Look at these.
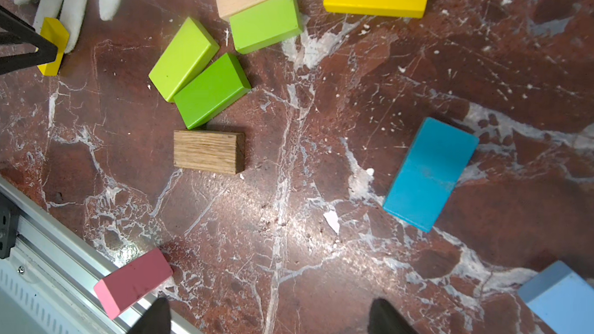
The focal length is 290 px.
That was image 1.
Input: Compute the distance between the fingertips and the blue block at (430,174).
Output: 129mm
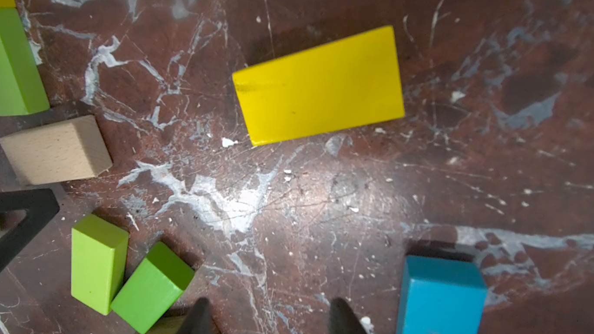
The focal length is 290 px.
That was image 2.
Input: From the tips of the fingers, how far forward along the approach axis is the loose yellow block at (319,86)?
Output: 44mm
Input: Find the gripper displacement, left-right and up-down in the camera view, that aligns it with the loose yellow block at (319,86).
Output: Right 18mm, up 56mm
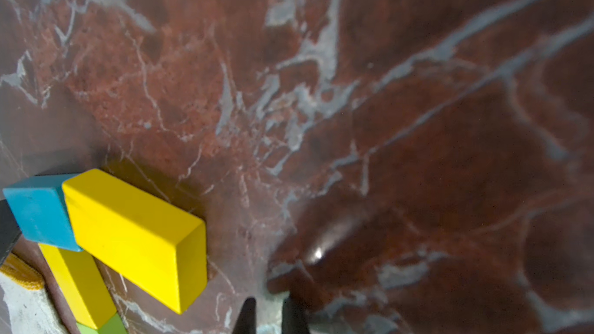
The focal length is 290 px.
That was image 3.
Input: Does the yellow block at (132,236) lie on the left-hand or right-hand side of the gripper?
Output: Left
